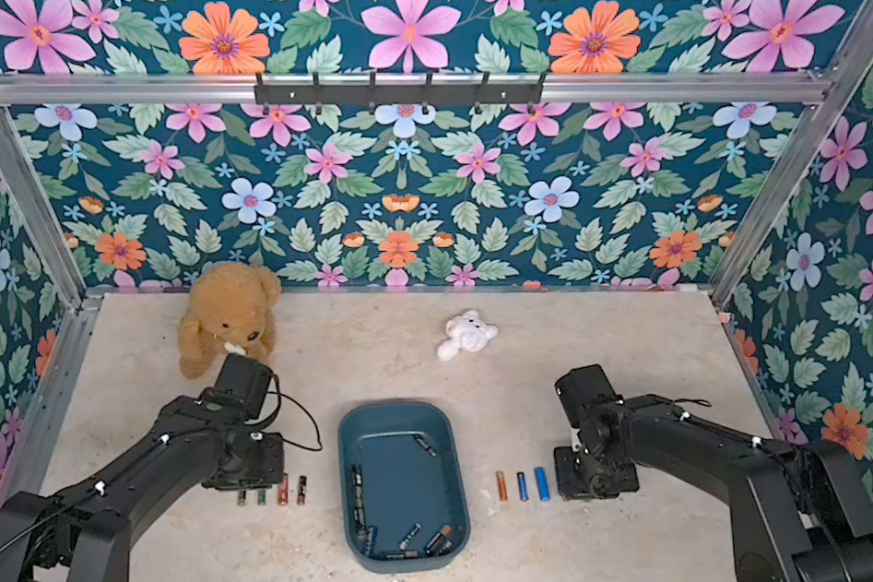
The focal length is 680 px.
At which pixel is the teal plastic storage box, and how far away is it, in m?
(405, 488), 0.975 m
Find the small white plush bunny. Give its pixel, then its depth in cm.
(465, 331), 113.1 cm
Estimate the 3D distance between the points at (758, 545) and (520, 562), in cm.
43.1
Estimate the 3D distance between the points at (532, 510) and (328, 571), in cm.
30.2
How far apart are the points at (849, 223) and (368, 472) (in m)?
0.77
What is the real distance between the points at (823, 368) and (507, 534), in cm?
54.0
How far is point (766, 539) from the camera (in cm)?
50.4
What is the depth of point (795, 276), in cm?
107.5
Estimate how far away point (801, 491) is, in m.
0.55
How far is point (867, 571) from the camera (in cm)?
50.1
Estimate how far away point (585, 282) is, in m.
1.26
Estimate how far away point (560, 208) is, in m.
1.14
